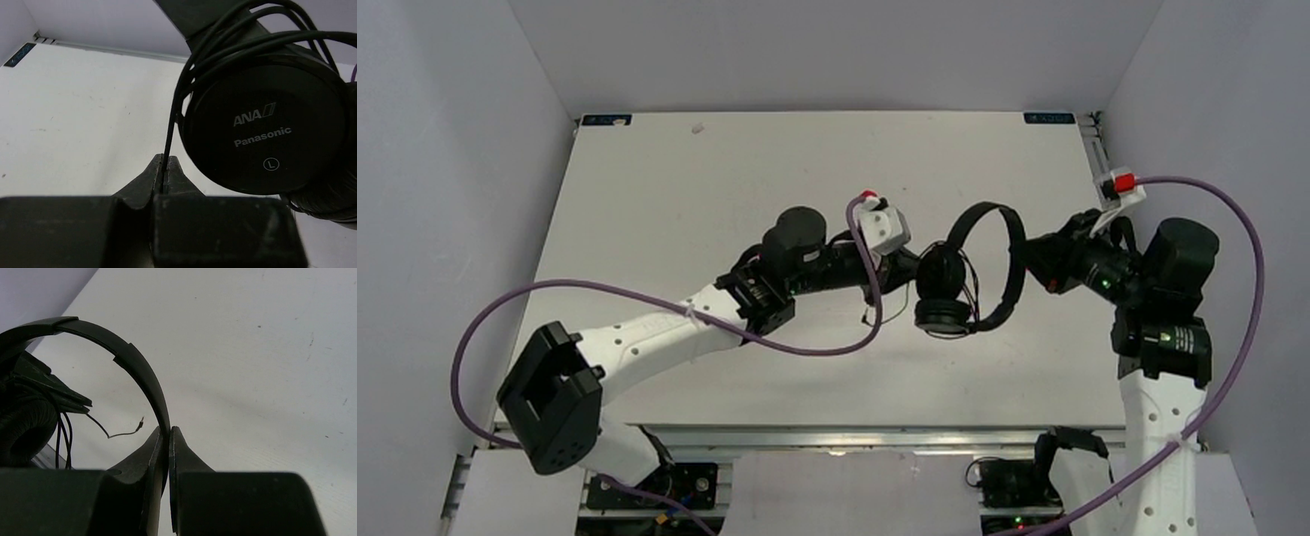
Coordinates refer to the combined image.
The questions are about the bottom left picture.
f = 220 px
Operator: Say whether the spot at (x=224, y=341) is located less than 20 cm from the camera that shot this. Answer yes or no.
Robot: no
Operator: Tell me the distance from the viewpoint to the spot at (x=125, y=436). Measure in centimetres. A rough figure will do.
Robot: That's 50 cm.
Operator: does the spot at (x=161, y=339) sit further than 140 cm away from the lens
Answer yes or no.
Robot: no
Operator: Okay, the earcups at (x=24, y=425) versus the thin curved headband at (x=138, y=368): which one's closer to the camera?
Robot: The thin curved headband is closest.
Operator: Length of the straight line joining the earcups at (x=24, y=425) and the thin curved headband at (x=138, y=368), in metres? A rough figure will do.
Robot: Looks like 0.10 m.
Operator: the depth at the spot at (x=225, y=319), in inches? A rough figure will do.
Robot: About 21 in.
